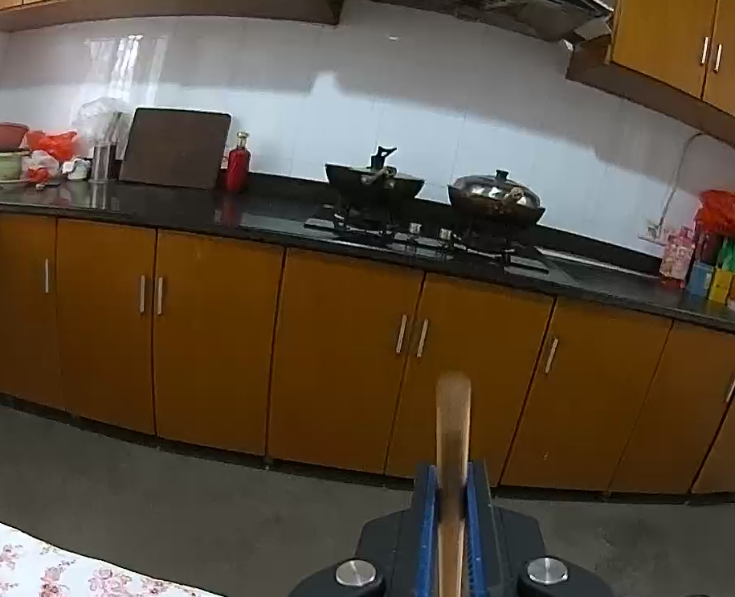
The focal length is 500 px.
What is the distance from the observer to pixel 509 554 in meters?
0.08

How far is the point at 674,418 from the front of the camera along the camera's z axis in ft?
4.54

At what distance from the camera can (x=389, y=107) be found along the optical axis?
1.71m

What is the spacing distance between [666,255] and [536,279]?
865 mm

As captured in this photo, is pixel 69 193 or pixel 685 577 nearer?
pixel 685 577

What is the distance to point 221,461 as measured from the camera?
1.50m

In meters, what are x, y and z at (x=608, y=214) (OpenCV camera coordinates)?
(0.930, -0.349, 1.768)

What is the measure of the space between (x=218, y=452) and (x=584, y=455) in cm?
120.5

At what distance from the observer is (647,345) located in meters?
1.32

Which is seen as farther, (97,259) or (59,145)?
(59,145)

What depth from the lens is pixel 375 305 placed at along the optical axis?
4.343 ft

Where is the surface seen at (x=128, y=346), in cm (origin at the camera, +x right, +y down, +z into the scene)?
(-72.9, 12.5, 137.1)

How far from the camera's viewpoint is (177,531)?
3.826 ft

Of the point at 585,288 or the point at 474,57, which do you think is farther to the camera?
the point at 474,57

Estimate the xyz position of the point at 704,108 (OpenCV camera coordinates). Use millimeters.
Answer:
(1131, -713, 1351)

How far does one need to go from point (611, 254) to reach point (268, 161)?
136.7 centimetres

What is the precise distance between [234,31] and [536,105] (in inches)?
46.16

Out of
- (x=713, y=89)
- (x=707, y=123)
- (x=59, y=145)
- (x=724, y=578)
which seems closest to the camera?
(x=724, y=578)

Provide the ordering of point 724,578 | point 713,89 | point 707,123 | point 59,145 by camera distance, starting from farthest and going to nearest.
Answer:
point 59,145 → point 707,123 → point 713,89 → point 724,578

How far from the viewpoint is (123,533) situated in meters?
1.11

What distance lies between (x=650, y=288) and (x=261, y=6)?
1.69m

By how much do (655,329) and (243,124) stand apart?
158.1 centimetres

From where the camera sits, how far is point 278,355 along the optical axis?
53.93 inches
